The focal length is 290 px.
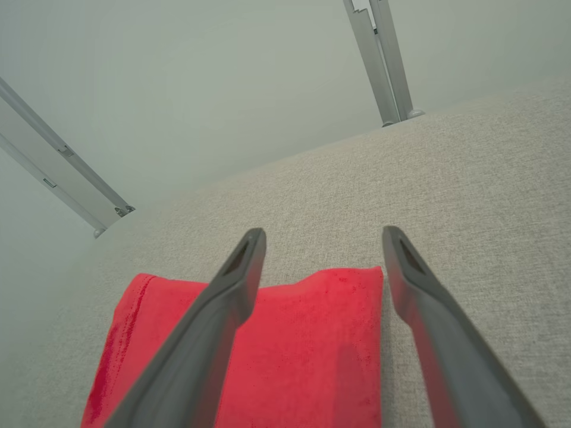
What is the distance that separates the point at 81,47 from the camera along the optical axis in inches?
25.83

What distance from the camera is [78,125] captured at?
83.6 centimetres

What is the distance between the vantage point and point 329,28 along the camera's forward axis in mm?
507

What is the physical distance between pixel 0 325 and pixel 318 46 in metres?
0.976

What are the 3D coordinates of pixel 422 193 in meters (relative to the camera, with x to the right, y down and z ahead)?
(0.115, -0.017, 0.236)

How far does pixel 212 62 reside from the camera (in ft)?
1.983

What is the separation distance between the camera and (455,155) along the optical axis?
25.0cm

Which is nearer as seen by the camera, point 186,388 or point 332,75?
point 186,388

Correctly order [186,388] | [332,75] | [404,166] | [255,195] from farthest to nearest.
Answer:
[332,75]
[255,195]
[404,166]
[186,388]

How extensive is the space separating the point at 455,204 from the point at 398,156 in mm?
95

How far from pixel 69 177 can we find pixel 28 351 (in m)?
0.721

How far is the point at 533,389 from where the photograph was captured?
0.394 feet

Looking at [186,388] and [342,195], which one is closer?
[186,388]

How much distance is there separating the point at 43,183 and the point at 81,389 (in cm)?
84.2

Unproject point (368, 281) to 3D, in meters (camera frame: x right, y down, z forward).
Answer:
(0.052, 0.042, 0.179)

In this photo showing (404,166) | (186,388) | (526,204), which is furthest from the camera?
(404,166)

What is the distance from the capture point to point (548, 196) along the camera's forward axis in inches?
6.97

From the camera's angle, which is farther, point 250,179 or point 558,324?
point 250,179

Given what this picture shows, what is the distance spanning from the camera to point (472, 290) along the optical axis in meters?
0.162

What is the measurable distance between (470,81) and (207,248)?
0.533 m

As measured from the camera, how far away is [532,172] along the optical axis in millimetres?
197

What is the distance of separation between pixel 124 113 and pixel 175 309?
2.306ft

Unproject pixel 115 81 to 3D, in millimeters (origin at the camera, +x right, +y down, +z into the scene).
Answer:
(-392, -308, 700)
